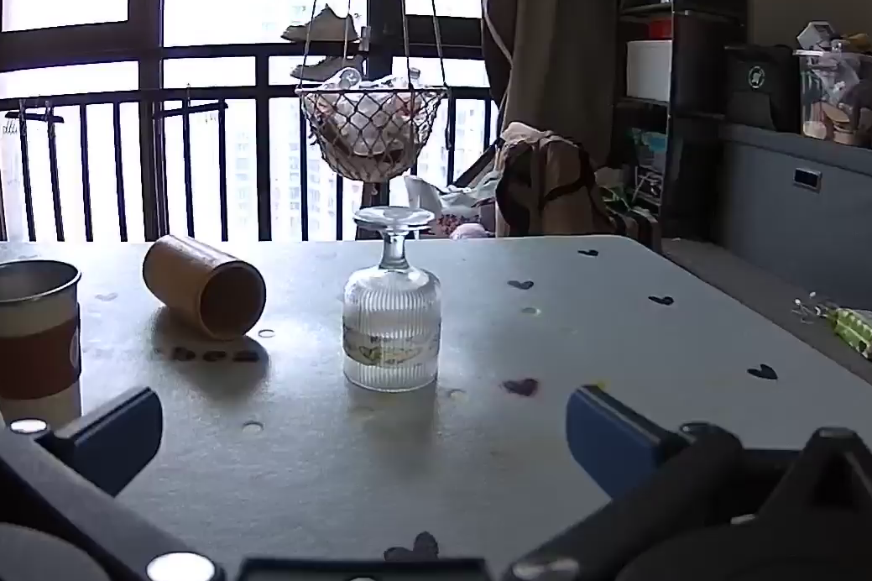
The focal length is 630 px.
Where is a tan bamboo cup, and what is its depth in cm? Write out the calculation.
Position in the image: (206, 285)
Endpoints: (185, 323), (220, 250)
Size in pixels = √((220 − 185)² + (323 − 250)²) = 81 px
Actual size ≈ 6.7 cm
Depth = focal length × actual size / size in pixels = 630 × 6.7 / 81 = 52.1 cm
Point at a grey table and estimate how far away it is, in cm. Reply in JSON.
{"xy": [649, 351], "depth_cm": 48.1}
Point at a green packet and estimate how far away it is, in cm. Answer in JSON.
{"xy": [871, 332], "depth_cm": 80.6}
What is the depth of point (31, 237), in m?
2.158
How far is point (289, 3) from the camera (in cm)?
205.8
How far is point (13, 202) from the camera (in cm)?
211.9
